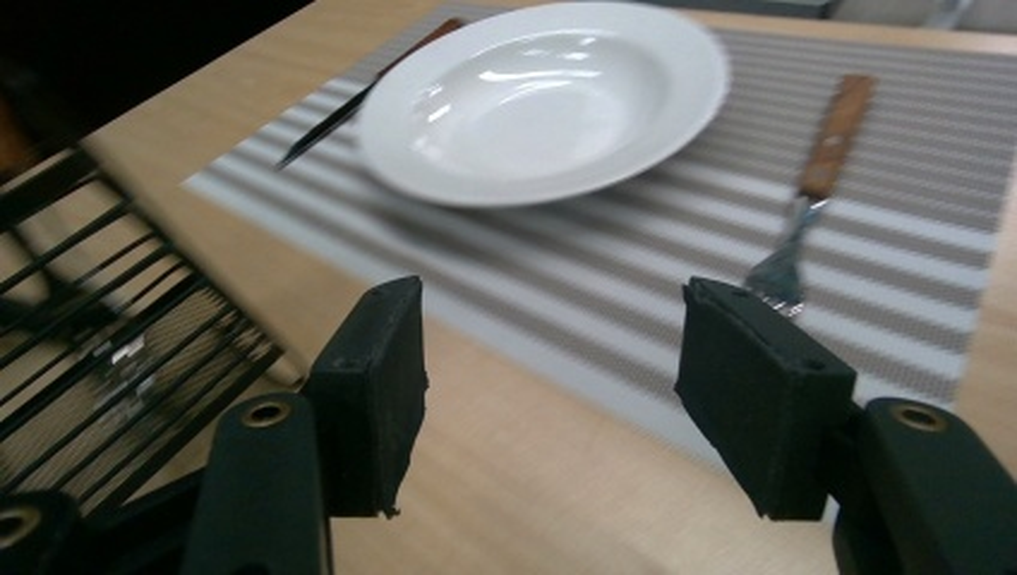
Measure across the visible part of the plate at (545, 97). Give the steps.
Real span: about 20.6 cm
Opposite edges: (355, 141), (727, 66)
Span in pixels = sqrt((727 - 355)^2 + (141 - 66)^2) = 379 px
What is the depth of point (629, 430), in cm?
19.3
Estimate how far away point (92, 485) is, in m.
0.225
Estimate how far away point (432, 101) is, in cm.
33.8
